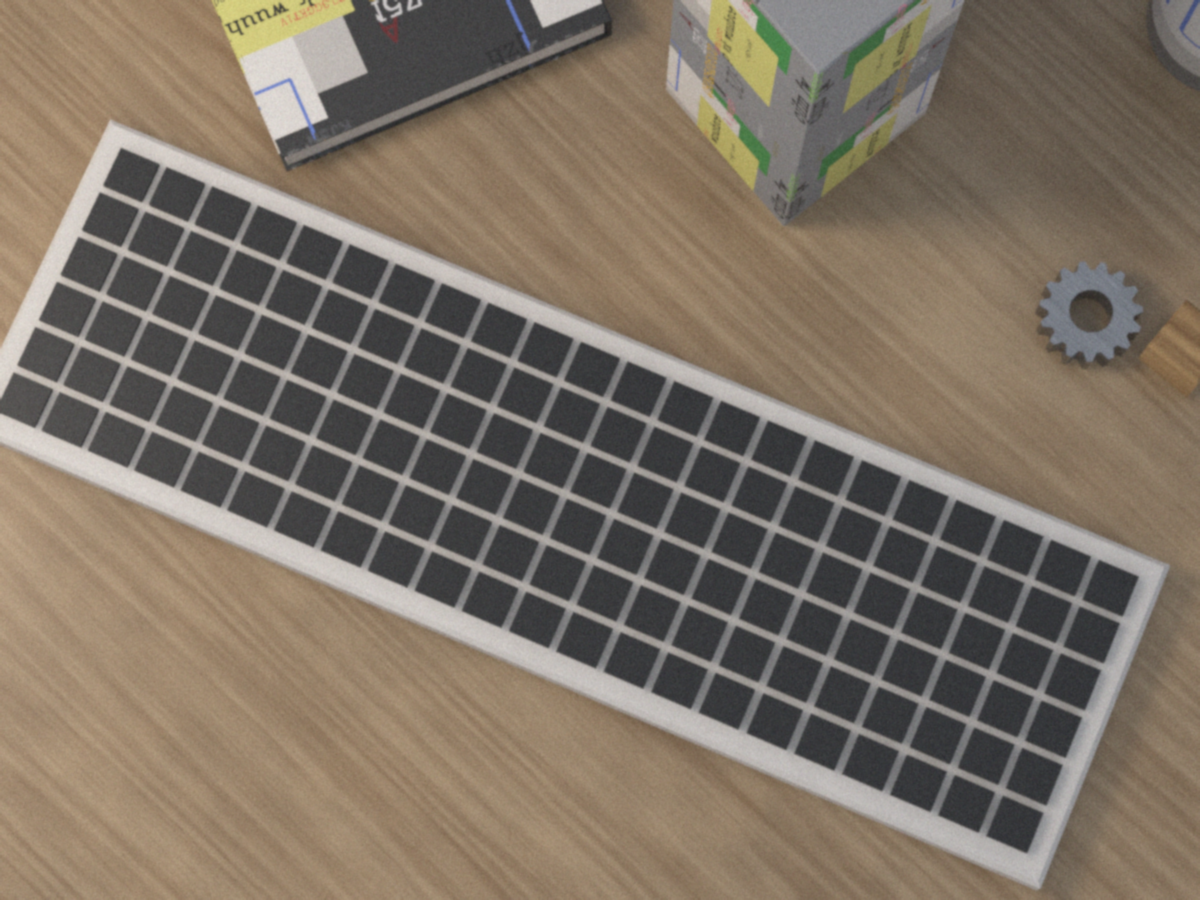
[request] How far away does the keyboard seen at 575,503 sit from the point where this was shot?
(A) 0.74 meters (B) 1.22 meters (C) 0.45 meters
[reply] B
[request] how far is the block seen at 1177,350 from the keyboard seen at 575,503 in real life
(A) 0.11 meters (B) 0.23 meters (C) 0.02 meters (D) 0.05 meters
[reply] B
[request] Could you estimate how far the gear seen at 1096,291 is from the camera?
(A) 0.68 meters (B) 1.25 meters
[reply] B
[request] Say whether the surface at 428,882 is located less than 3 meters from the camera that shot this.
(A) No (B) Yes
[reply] B
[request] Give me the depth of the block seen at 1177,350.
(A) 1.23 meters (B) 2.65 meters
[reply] A
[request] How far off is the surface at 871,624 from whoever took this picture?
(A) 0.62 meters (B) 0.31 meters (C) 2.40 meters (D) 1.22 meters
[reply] D
